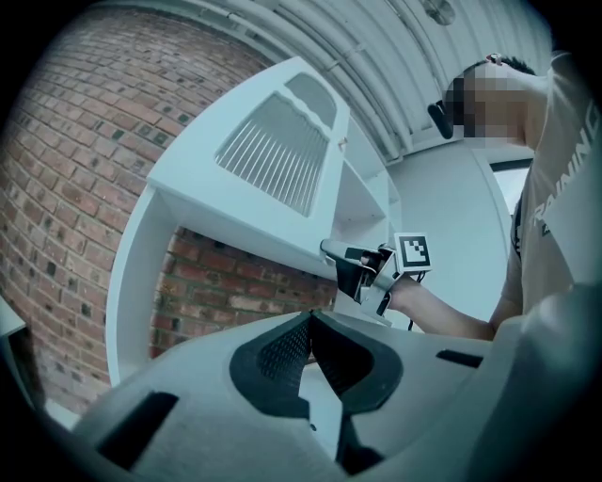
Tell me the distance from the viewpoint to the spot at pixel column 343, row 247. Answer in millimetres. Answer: The depth is 242 mm.
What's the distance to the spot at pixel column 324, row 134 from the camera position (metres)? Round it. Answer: The spot at pixel column 324, row 134 sits about 0.31 m away.
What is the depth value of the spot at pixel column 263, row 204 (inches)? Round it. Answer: I'd estimate 8 in.
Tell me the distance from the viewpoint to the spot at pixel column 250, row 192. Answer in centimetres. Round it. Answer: Looks like 18 cm.
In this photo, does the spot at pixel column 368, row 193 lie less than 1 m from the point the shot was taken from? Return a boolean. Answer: true
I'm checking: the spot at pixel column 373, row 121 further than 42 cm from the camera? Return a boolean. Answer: true
